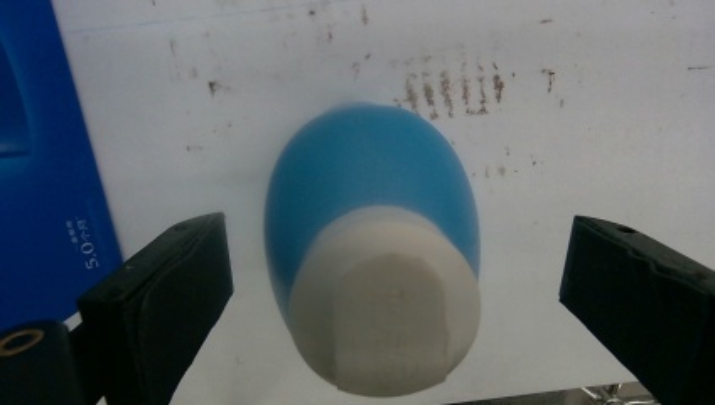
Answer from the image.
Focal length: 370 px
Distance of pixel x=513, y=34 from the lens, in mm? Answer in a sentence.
Pixel x=513, y=34 has a depth from the camera of 228 mm.
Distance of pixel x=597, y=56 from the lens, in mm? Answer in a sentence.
Pixel x=597, y=56 has a depth from the camera of 232 mm.
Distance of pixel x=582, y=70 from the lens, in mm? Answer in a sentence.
Pixel x=582, y=70 has a depth from the camera of 234 mm.
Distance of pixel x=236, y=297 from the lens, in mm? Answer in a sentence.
Pixel x=236, y=297 has a depth from the camera of 264 mm.
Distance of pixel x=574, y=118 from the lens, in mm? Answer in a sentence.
Pixel x=574, y=118 has a depth from the camera of 241 mm.
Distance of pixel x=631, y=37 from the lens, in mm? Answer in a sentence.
Pixel x=631, y=37 has a depth from the camera of 230 mm.
